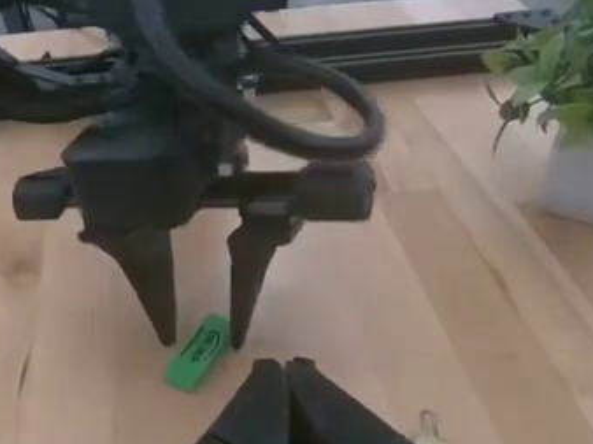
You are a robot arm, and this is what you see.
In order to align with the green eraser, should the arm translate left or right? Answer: left
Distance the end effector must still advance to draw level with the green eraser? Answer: 17.9 cm
